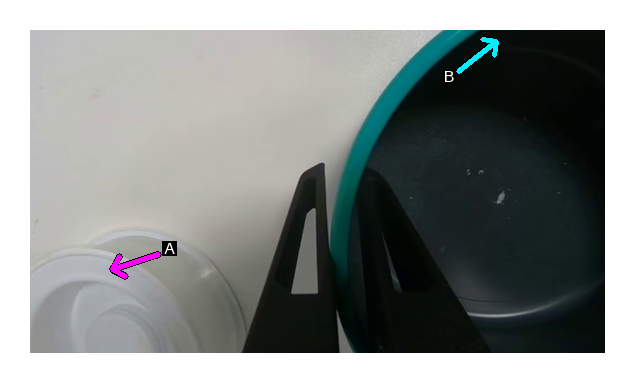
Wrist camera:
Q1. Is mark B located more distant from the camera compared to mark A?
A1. no

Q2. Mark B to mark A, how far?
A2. about 151 millimetres

